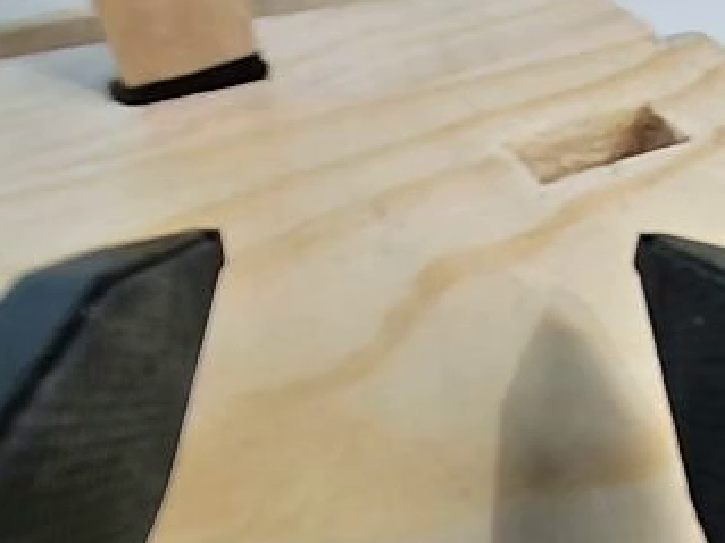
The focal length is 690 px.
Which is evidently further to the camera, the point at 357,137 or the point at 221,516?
the point at 357,137

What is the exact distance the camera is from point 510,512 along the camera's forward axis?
0.09 m

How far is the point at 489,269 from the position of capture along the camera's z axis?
0.366ft

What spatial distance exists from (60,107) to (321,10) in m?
0.06

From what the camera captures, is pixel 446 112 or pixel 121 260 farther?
pixel 446 112

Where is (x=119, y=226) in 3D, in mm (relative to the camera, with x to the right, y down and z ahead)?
(-40, -8, 115)

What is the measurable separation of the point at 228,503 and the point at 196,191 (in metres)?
0.05

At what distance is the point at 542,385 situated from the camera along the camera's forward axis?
0.10 metres

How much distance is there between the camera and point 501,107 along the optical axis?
137 mm

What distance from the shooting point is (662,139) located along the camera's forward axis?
13.8cm

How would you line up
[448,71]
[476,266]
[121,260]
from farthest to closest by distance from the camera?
[448,71]
[476,266]
[121,260]

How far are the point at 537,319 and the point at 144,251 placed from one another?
0.06m

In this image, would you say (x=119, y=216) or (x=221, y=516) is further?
(x=119, y=216)

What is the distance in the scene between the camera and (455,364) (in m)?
0.10

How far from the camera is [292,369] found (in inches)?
4.01

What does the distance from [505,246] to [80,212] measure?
0.07m

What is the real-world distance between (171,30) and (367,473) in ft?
0.29

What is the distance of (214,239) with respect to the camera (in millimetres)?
96

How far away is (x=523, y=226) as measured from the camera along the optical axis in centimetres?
11.7

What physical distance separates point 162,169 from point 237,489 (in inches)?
2.35

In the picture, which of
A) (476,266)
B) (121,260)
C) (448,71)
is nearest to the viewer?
(121,260)

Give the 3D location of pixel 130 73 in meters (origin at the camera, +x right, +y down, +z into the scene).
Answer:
(-0.044, -0.038, 0.132)

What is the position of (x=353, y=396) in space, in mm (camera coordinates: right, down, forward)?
(-1, 18, 99)
